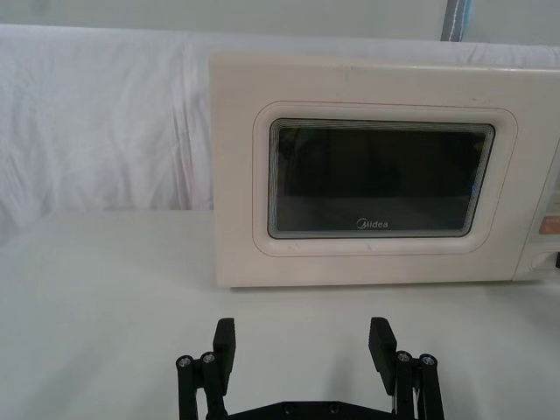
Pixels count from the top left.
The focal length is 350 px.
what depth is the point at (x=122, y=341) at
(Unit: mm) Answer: ~336 mm
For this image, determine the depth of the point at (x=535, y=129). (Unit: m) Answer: ~0.339 m
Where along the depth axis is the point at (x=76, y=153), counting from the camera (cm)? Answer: ~64.9 cm
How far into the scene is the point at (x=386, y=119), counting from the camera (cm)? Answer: ~32.6 cm
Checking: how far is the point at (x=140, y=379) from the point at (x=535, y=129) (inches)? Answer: ~17.2 in
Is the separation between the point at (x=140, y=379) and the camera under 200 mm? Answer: no
